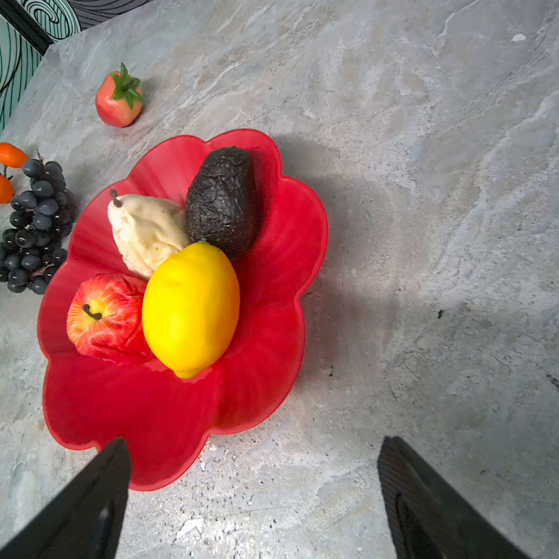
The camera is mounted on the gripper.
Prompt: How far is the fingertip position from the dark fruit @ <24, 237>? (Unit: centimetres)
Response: 36.8 centimetres

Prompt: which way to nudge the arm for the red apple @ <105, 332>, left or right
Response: left

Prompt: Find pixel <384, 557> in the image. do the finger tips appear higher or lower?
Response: higher

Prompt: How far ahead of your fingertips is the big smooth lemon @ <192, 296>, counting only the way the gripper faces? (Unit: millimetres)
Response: 117 millimetres

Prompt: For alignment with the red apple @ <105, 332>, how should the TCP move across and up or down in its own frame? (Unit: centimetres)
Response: 10.4 centimetres left / 4.6 centimetres down

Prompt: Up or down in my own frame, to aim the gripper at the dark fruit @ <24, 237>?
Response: down

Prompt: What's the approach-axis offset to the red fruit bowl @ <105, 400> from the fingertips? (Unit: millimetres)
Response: 112 millimetres

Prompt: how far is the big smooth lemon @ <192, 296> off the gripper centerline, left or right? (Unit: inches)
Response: 1.5 inches left

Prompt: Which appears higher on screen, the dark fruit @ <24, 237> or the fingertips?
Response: the dark fruit @ <24, 237>

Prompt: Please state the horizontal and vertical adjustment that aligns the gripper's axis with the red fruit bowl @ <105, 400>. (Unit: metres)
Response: 0.112 metres left / 0.100 metres down

